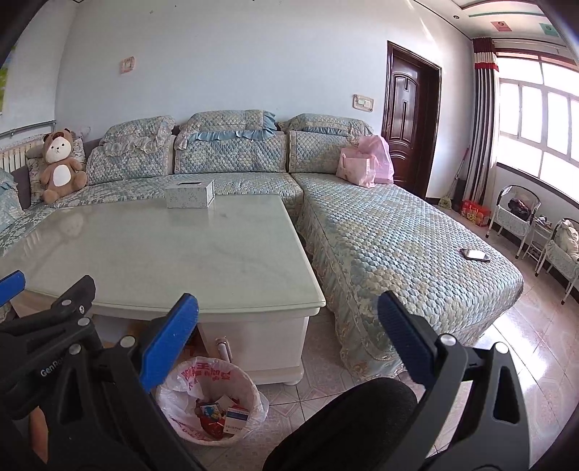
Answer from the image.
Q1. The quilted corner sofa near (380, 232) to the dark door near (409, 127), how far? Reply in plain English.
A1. The distance is about 2465 millimeters.

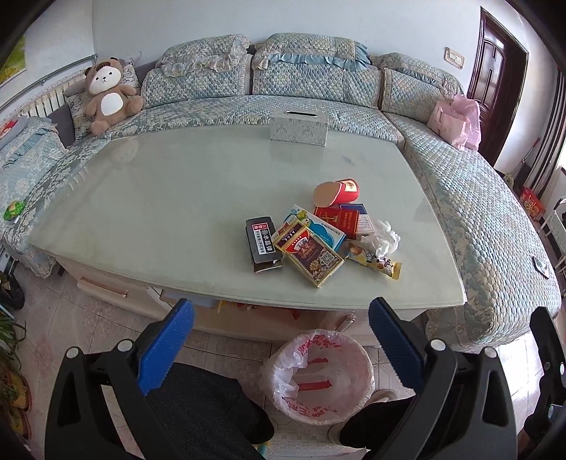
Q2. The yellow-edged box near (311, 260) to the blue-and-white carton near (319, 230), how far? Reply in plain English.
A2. The distance is about 59 millimeters.

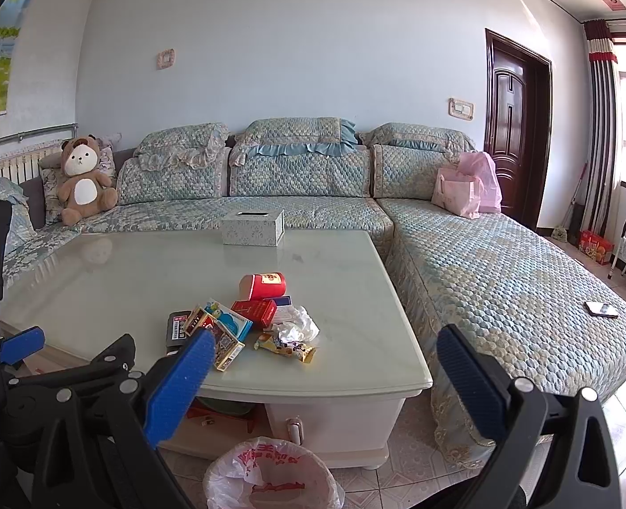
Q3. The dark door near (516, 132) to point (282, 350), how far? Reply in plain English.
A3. The distance is about 3086 millimeters.

